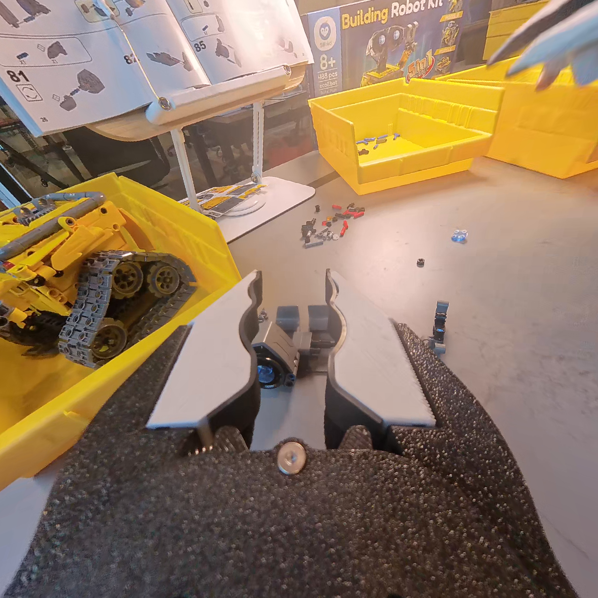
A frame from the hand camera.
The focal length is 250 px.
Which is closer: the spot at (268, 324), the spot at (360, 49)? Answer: the spot at (268, 324)
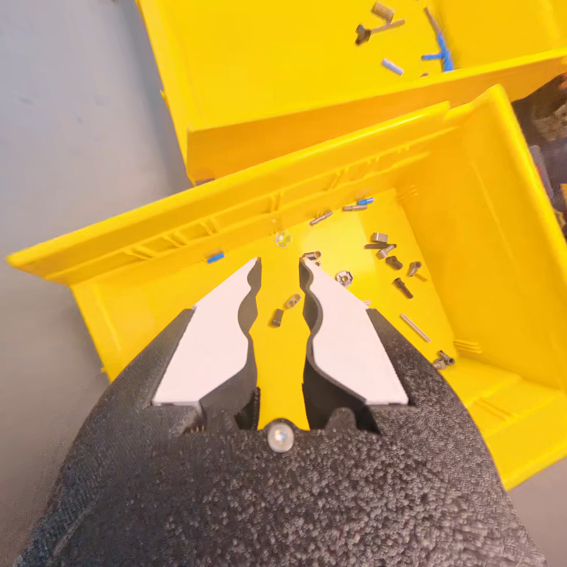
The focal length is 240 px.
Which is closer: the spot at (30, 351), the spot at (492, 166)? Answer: the spot at (492, 166)
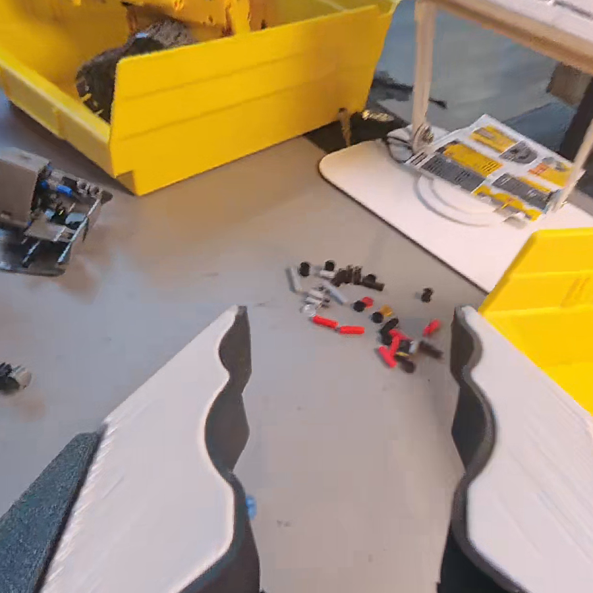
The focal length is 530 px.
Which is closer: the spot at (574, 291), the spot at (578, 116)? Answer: the spot at (574, 291)
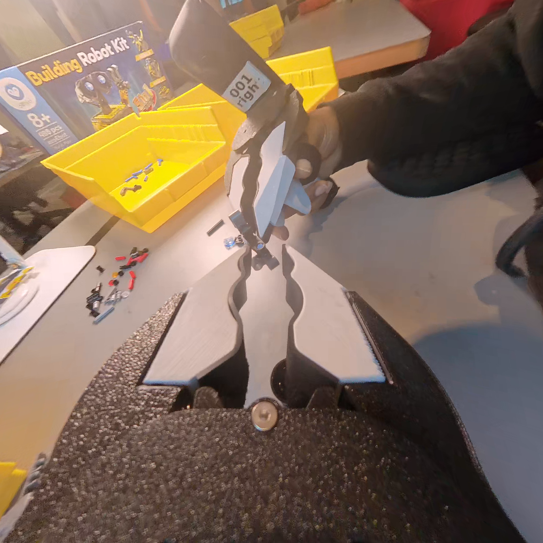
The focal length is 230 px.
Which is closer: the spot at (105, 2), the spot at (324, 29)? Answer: the spot at (105, 2)
